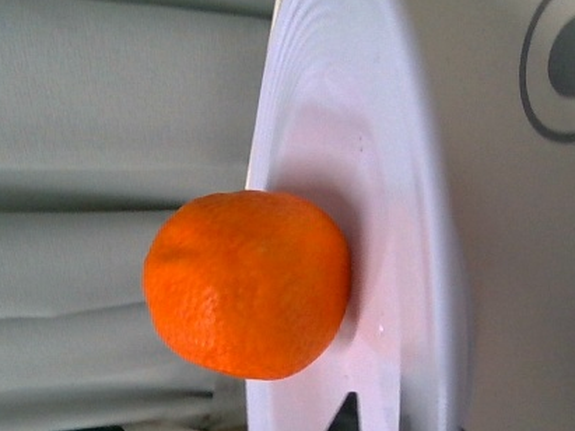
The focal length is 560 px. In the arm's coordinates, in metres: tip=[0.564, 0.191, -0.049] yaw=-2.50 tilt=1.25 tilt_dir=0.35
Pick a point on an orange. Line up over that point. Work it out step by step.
Orange: pixel (246, 270)
Spot straight below the gripper: (558, 378)
Error right in the picture ≈ -0.067 m
Error up in the picture ≈ 0.010 m
Picture right, in the arm's axes = (cos(yaw), sin(yaw)) = (cos(-2.50), sin(-2.50)) = (-0.801, -0.598)
Picture up, in the arm's axes = (-sin(yaw), cos(yaw)) = (0.598, -0.801)
Move = error right × picture right + error up × picture up = -0.067 × (-0.801, -0.598) + 0.010 × (0.598, -0.801) = (0.060, 0.032) m
Target = tip + move = (0.564, 0.191) + (0.060, 0.032) = (0.624, 0.223) m
Distance to move = √(0.060² + 0.032²) = 0.068 m
Lined up already (within 0.02 m)? 0.068 ≥ 0.02, so no
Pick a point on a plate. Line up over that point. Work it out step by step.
Plate: pixel (346, 142)
Spot straight below the gripper: (558, 378)
Error right in the picture ≈ -0.084 m
Error up in the picture ≈ 0.046 m
Picture right, in the arm's axes = (cos(yaw), sin(yaw)) = (cos(-2.50), sin(-2.50)) = (-0.801, -0.598)
Picture up, in the arm's axes = (-sin(yaw), cos(yaw)) = (0.598, -0.801)
Move = error right × picture right + error up × picture up = -0.084 × (-0.801, -0.598) + 0.046 × (0.598, -0.801) = (0.095, 0.013) m
Target = tip + move = (0.564, 0.191) + (0.095, 0.013) = (0.659, 0.204) m
Distance to move = √(0.095² + 0.013²) = 0.096 m
Lined up already (within 0.02 m)? 0.096 ≥ 0.02, so no
